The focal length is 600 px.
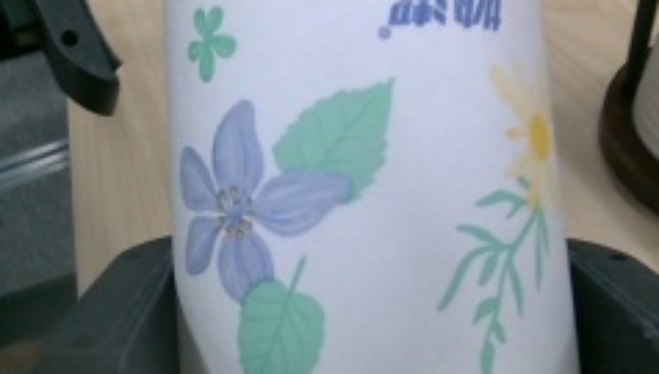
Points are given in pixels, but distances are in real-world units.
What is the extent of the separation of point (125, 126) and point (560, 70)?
0.195 metres

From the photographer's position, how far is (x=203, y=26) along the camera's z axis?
6.5 cm

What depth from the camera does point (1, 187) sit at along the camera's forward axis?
1294 mm

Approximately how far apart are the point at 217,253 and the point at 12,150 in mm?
1493

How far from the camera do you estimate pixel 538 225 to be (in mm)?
63

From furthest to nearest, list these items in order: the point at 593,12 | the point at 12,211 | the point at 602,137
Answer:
the point at 12,211 → the point at 593,12 → the point at 602,137

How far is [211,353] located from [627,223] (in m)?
0.183

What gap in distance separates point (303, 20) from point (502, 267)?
0.102 feet

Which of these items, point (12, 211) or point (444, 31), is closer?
point (444, 31)

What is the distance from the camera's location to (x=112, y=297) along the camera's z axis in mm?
70

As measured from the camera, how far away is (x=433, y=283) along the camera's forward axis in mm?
57

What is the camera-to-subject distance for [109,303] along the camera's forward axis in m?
0.068

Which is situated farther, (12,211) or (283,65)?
(12,211)

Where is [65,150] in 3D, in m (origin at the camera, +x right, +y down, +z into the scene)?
(-0.590, -0.079, 1.342)

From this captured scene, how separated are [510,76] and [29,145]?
1495mm

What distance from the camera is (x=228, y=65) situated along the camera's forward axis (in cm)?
6.3

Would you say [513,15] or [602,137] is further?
[602,137]

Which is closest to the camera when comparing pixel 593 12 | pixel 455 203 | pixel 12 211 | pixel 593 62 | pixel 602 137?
pixel 455 203

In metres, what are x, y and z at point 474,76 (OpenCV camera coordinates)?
(0.014, -0.011, 0.060)

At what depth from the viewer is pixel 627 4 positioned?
28.9 cm

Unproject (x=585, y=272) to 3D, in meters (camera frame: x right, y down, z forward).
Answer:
(0.033, 0.011, 0.078)

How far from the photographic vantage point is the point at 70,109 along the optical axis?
0.295 metres
